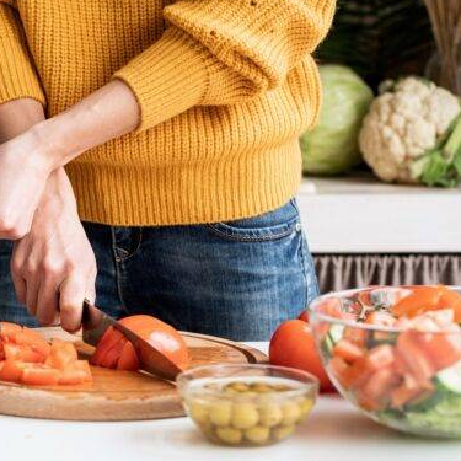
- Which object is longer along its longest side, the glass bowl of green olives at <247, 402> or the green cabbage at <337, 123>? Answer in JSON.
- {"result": "green cabbage"}
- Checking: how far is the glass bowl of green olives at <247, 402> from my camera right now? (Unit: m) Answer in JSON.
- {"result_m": 1.57}
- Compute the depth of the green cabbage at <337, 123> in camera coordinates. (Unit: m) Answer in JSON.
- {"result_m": 2.97}
